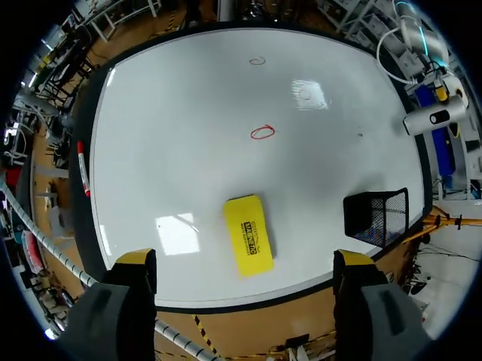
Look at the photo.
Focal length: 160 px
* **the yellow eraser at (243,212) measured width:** 1.8 inches
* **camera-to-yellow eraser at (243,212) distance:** 7.9 inches
